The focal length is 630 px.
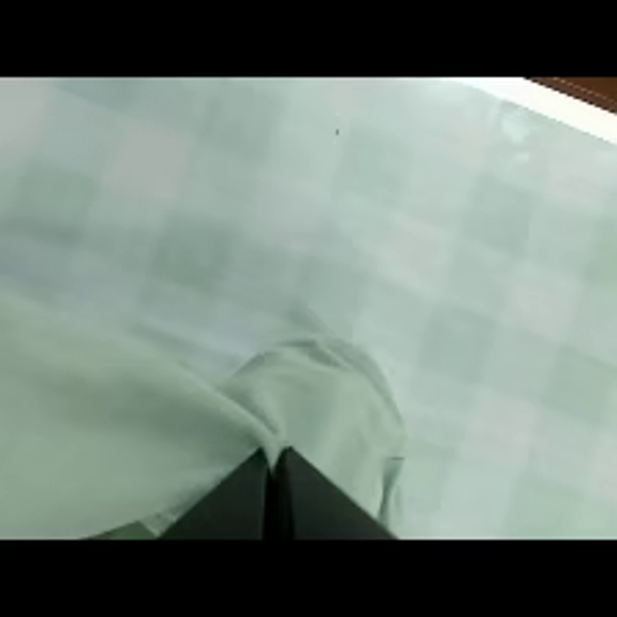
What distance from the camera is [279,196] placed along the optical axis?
36.1 cm

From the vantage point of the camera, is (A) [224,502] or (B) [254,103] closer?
(A) [224,502]

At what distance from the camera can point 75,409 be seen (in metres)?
0.332

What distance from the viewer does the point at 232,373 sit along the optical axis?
13.89 inches

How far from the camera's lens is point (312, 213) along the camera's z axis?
0.363 metres

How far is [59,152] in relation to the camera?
0.347m

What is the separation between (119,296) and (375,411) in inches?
6.20

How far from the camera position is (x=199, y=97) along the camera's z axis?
0.358 m

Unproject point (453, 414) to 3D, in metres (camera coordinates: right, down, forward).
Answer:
(0.109, 0.042, 0.369)

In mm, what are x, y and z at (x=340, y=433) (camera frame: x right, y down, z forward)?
(40, 50, 347)

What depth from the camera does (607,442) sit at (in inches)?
14.94

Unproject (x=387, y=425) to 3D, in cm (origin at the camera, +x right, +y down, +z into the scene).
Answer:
(6.9, 4.7, 36.1)

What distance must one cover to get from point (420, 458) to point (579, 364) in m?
0.114

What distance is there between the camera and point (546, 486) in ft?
1.226

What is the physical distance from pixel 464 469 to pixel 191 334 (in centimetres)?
17.6

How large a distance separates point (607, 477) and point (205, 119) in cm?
31.6

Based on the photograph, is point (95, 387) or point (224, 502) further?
point (95, 387)

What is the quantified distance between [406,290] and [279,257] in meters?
0.077

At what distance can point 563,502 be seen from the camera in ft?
1.228

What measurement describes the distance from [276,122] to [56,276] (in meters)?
0.152

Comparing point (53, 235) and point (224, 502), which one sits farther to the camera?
point (53, 235)
